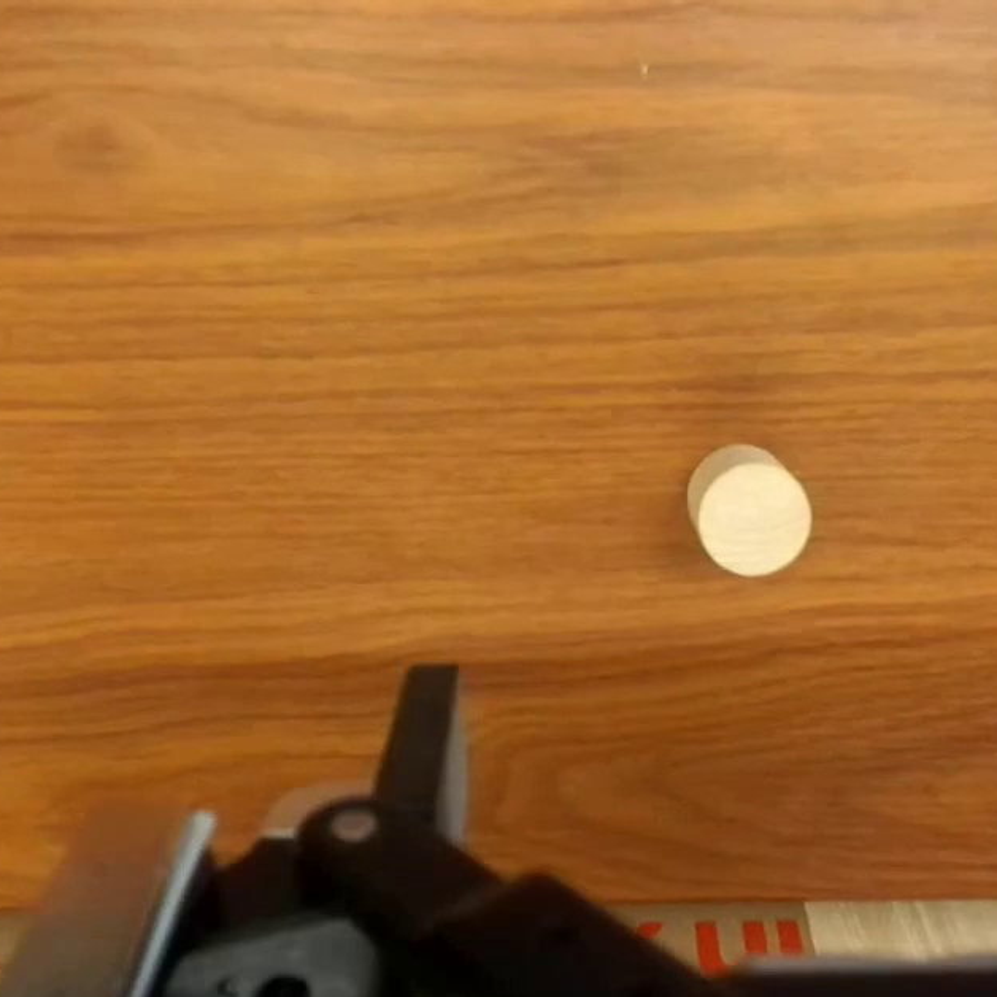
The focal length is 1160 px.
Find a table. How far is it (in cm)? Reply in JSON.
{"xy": [126, 478], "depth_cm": 33.8}
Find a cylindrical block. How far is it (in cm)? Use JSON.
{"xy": [754, 519], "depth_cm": 30.1}
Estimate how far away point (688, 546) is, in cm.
34.1
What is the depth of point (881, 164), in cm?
31.1
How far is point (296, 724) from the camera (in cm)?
35.9
